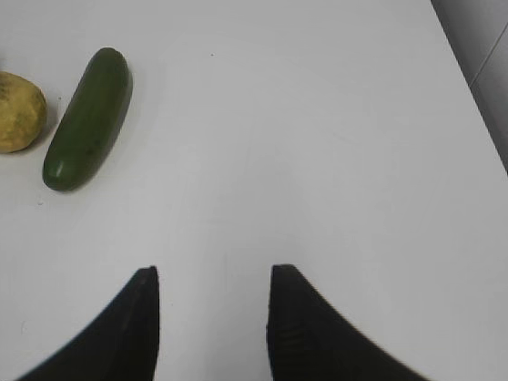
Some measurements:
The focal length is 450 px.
If a pointer moved straight across the picture from left to right, would it pass the pear near [5, 107] before the cucumber near [88, 117]?
yes

If you stood in front of the camera facing into its lens, which hand would be on the side of the cucumber near [88, 117]: left or right?
right

